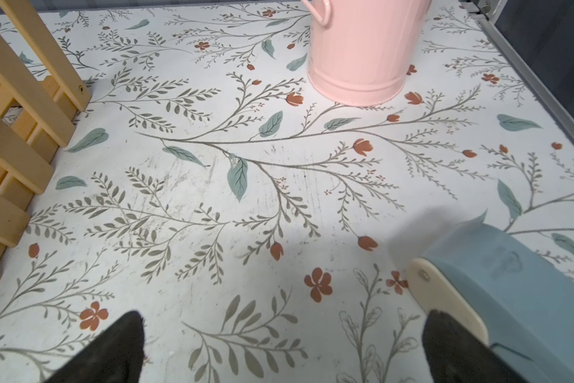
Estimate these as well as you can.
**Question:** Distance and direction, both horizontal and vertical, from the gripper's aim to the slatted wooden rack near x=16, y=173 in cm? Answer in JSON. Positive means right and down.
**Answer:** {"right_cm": -17.6, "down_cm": -0.2}

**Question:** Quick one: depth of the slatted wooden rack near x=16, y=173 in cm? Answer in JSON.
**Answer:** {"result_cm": 18.3}

